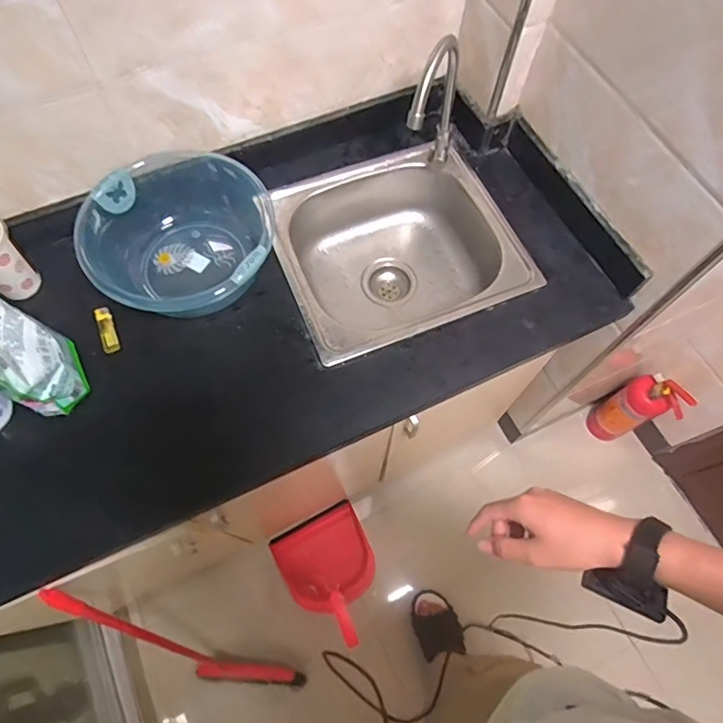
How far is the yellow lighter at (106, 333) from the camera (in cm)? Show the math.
Edge pixels: (101, 307), (113, 354)
Physical size ~ 7.6 cm
Apparent size = sqrt((113 - 101)**2 + (354 - 307)**2) = 49 px
Focal length ~ 500 px
Depth = focal length * physical size / apparent size = 500 * 7.6 / 49 = 77.6 cm
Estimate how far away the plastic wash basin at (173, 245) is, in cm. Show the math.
Edge pixels: (73, 234), (272, 234)
Physical size ~ 31.8 cm
Apparent size = 272 - 73 = 199 px
Depth = focal length * physical size / apparent size = 500 * 31.8 / 199 = 79.9 cm
